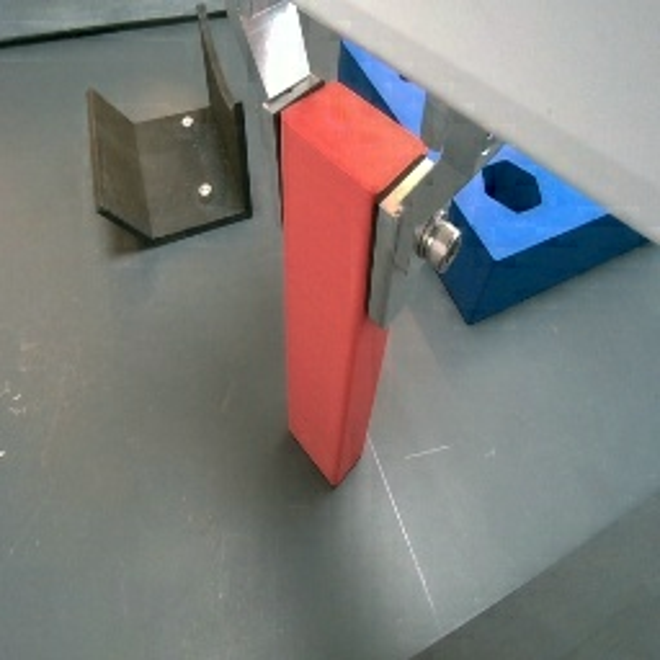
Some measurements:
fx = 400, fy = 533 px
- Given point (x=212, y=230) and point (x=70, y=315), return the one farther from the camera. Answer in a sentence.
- Of the pair point (x=212, y=230) and point (x=70, y=315), the one farther out is point (x=212, y=230).
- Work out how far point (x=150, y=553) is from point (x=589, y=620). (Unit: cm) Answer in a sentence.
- Point (x=589, y=620) lies at a distance from point (x=150, y=553) of about 21.0 cm.
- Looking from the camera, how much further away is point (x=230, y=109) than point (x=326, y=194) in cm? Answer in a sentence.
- The offset in depth of point (x=230, y=109) relative to point (x=326, y=194) is 15.2 cm.
